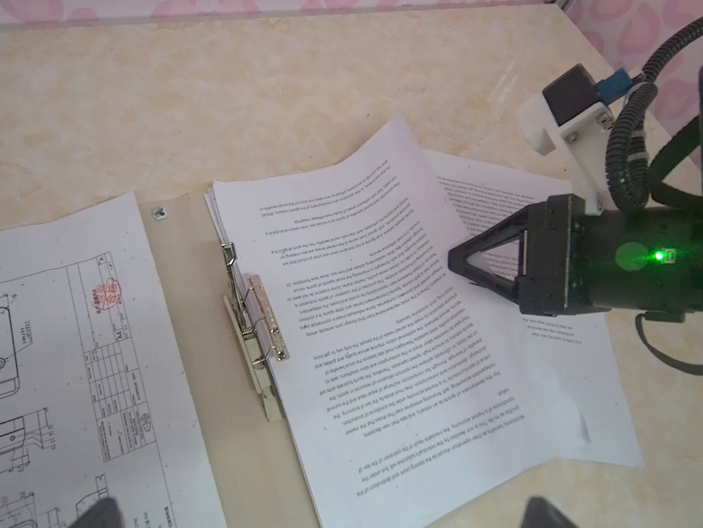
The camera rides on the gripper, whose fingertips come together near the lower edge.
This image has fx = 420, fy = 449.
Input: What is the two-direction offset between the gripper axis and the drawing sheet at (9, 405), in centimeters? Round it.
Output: left by 21 cm / down by 11 cm
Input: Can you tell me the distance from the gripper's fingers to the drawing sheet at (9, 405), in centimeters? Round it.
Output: 28 cm
